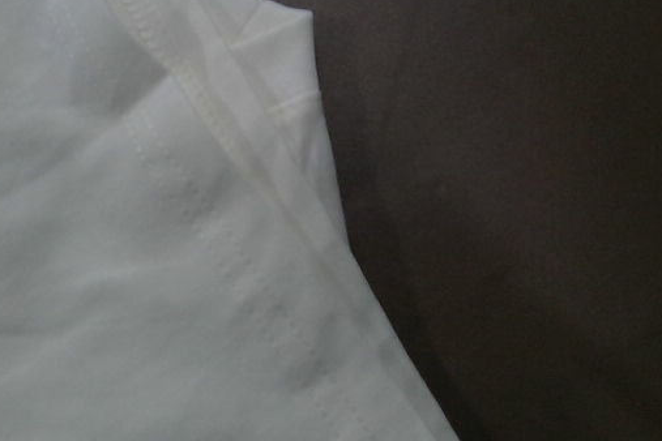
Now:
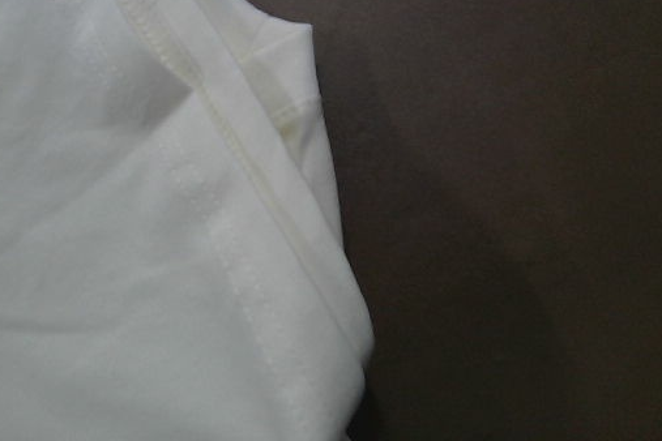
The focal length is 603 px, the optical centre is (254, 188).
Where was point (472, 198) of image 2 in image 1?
[568, 253]
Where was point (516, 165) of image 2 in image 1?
[616, 211]
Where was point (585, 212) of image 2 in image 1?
out of view
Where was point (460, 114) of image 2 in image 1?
[546, 155]
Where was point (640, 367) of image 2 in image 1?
out of view
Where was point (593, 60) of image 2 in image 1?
out of view
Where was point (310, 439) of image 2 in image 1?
out of view
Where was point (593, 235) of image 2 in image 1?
out of view
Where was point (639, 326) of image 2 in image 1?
out of view
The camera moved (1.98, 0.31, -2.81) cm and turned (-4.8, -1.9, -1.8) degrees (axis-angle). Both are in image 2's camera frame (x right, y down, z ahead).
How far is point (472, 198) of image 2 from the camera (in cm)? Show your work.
Same point in image 1: (568, 253)
Lens distortion: small
Without the rotation = (568, 253) rotated by (4.8, 1.9, 1.8) degrees = (590, 213)
Shift in x = 590 - 472 = 118 px
Pixels from centre = 590 - 254 = 336 px
Depth = (focal length * move right - pixels from centre * move ahead) / shift = (603 * 1.98 - 336 * (-2.81)) / 118 = (1193.94 - (-944.16)) / 118 = 2138.1 / 118 = 18.1 cm
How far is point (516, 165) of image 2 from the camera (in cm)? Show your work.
Same point in image 1: (616, 211)
Lens distortion: small
Without the rotation = (616, 211) rotated by (4.8, 1.9, 1.8) degrees = (643, 172)
Shift in x = 643 - 516 = 127 px
Pixels from centre = 643 - 254 = 389 px
Depth = (focal length * move right - pixels from centre * move ahead) / shift = (603 * 1.98 - 389 * (-2.81)) / 127 = (1193.94 - (-1093.09)) / 127 = 2287.03 / 127 = 18.0 cm
